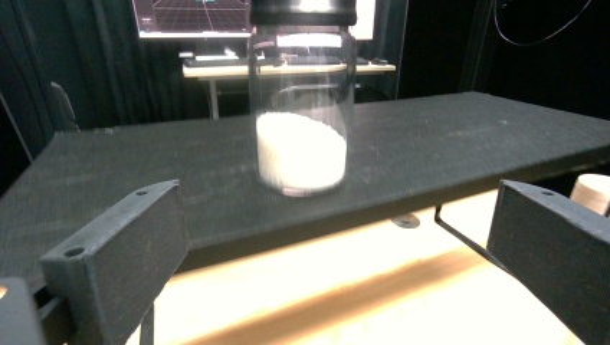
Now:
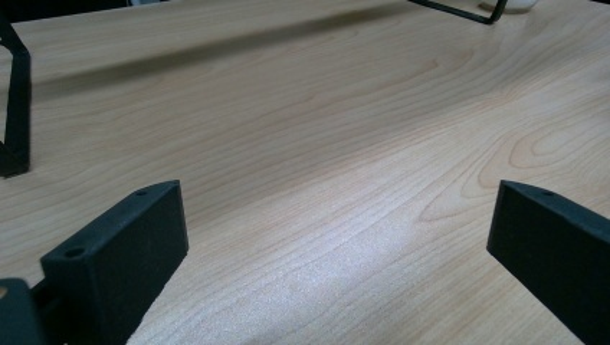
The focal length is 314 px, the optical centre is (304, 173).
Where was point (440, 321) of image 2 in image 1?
out of view
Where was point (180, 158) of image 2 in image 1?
out of view
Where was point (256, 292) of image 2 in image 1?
out of view
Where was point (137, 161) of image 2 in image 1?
out of view
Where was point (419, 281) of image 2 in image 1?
out of view
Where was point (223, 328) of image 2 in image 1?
out of view
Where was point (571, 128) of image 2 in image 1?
out of view
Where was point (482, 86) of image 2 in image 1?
out of view
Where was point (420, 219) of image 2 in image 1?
out of view
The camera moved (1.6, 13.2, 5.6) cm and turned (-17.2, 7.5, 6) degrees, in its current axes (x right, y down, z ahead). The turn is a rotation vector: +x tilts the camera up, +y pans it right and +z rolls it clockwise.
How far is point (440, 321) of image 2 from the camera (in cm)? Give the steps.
Match in image 1: out of view, so can't triangulate
Depth by eye ≈ 13.1 cm
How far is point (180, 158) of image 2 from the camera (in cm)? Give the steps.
Match in image 1: out of view, so can't triangulate
Depth by eye ≈ 22.6 cm
